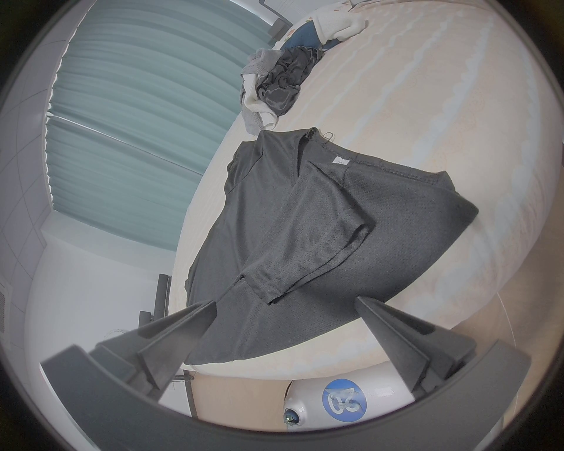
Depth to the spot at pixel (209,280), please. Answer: The depth is 32 centimetres.
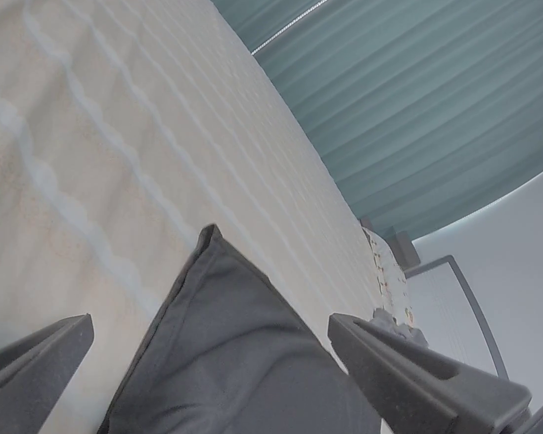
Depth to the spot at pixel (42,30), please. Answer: The depth is 13 centimetres.
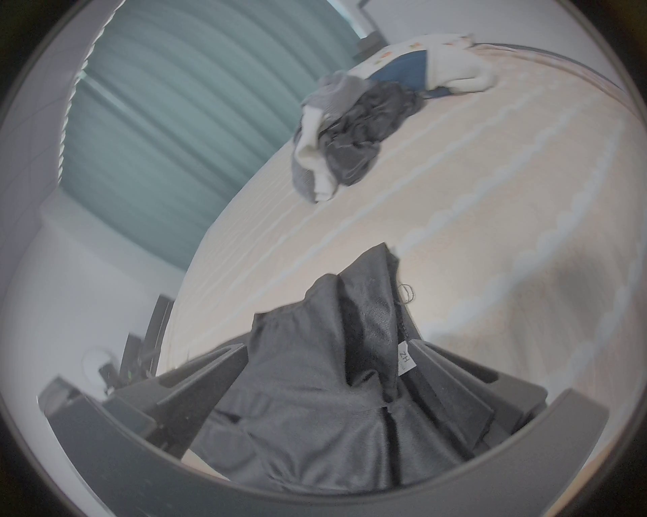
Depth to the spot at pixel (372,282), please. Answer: The depth is 15 centimetres.
